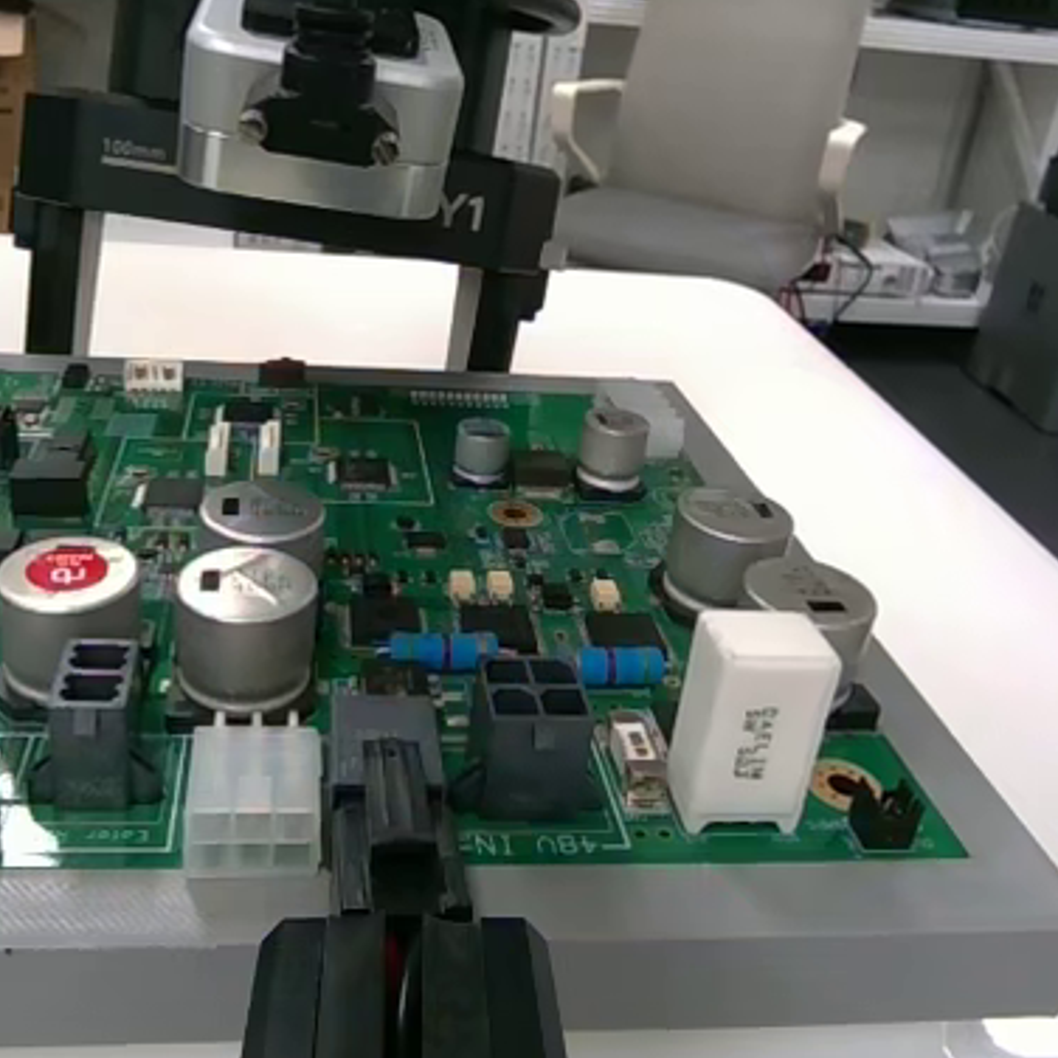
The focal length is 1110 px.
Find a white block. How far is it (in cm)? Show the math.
Position in the image: (752, 713)
Edges: (730, 820), (775, 614)
Apparent span = √((775 − 730)² + (820 − 614)²) = 211 px
Actual span ≈ 2.4 cm
Distance from the camera = focal length × actual span / apparent span = 1110 × 2.4 / 211 = 12.6 cm
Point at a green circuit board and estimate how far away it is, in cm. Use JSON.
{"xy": [378, 530], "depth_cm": 18.5}
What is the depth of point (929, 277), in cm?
266.2
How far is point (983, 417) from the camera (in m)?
2.473
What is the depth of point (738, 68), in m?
1.975
